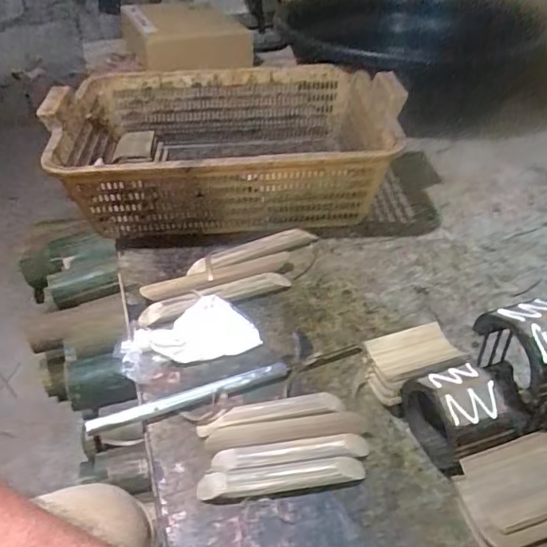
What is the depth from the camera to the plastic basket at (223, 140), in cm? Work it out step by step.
Edges: (41, 158), (404, 144)
Actual size parallel to the image plane: about 46.4 cm
Size in the image = sqrt((404 - 41)^2 + (158 - 144)^2) = 363 px
Focal length: about 560 px
Distance from the camera = focal length * actual size / size in the image = 560 * 46.4 / 363 = 71.6 cm
